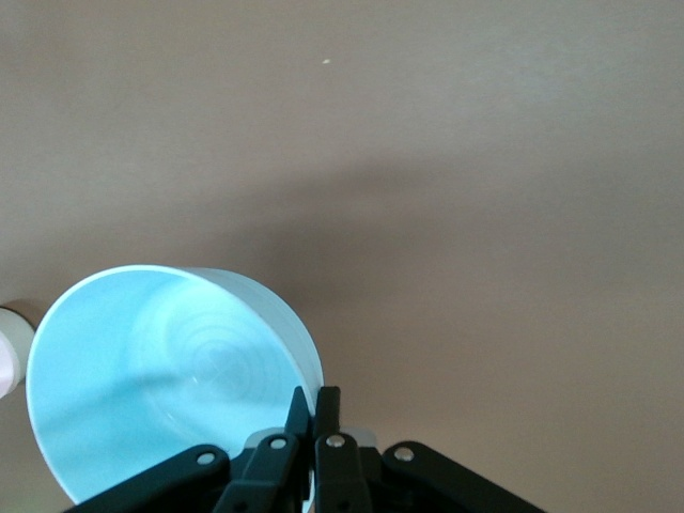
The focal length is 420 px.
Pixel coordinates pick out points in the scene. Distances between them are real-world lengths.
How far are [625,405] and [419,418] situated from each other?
21.3 centimetres

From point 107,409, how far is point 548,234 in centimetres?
37.4

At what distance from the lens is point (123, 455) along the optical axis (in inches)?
6.53

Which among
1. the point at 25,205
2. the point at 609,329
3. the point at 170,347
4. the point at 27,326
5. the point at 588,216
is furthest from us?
the point at 27,326

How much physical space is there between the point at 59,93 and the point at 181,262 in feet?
0.73

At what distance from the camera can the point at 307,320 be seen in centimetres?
46.5

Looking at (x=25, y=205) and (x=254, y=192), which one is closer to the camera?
(x=254, y=192)

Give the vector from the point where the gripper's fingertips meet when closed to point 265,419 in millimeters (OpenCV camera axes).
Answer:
(-25, 13, 22)

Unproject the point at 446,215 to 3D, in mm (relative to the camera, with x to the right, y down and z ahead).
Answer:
(99, -42, 402)

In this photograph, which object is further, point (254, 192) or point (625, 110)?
point (254, 192)

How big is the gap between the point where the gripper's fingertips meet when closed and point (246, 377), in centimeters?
3.9

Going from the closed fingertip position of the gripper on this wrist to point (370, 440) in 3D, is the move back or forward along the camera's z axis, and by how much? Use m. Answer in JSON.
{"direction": "back", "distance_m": 0.020}

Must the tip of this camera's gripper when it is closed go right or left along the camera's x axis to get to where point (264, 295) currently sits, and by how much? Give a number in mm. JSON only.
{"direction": "left", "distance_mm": 20}

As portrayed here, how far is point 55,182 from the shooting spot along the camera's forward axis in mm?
477

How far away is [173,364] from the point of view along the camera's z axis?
7.26 inches

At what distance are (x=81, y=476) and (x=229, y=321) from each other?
0.252 feet

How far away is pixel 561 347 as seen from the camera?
41.8 centimetres

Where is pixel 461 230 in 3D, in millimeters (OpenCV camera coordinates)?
(114, -27, 403)

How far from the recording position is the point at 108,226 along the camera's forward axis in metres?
0.48

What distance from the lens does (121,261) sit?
1.611 feet

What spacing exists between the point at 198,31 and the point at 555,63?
12.94 inches

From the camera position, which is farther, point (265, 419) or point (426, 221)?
point (426, 221)

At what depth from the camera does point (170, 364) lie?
18.4 centimetres

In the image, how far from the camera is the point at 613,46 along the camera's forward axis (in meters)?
0.34

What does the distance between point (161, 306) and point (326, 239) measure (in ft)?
0.87

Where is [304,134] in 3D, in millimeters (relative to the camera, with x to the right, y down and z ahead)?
(-40, -122, 406)

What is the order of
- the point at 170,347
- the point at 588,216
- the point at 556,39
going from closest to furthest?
the point at 170,347 → the point at 556,39 → the point at 588,216
